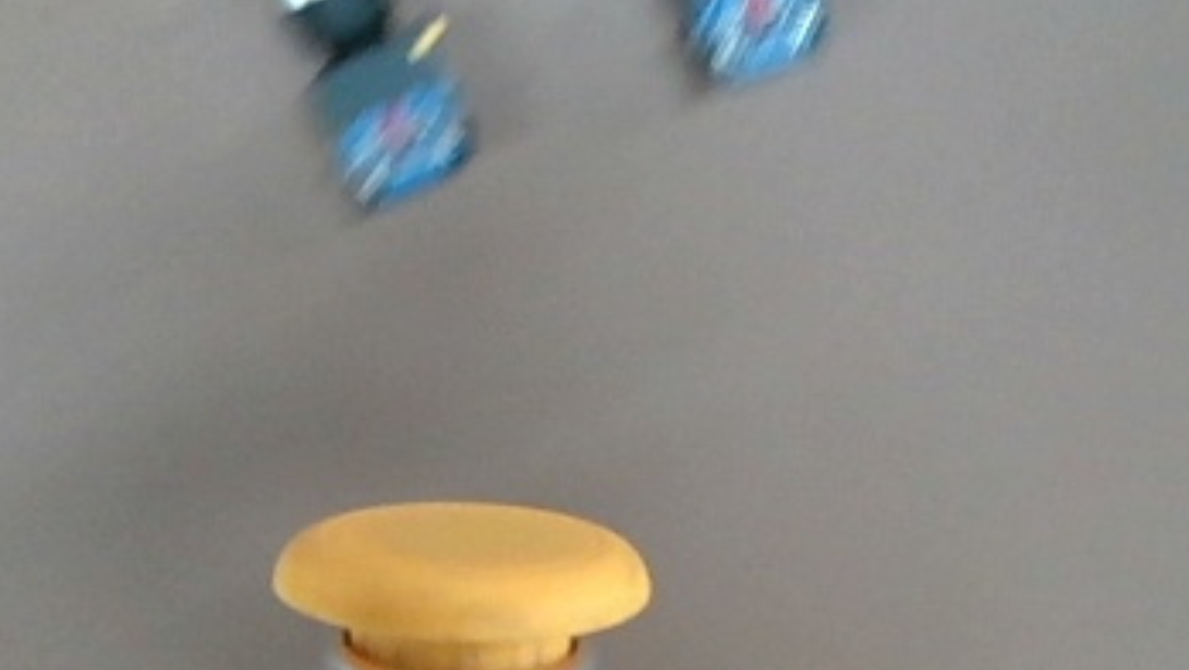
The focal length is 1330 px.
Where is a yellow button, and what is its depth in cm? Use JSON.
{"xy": [442, 589], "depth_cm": 13.9}
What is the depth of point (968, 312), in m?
0.416
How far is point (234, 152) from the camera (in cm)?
39.8
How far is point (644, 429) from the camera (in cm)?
42.8
